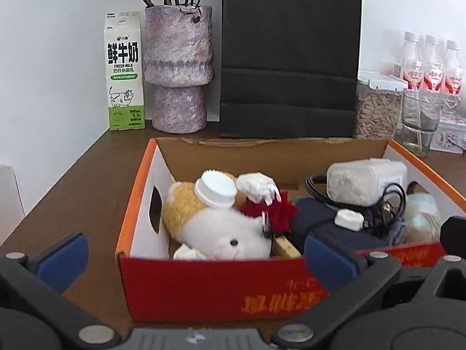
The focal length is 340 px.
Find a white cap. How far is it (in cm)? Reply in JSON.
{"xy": [216, 190], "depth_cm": 30.9}
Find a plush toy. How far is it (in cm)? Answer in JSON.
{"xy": [223, 238], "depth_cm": 28.3}
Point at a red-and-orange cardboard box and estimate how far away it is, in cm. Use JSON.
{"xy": [214, 290], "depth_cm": 22.5}
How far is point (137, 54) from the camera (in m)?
0.624
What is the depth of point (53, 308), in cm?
6.6
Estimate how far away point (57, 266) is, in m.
0.108
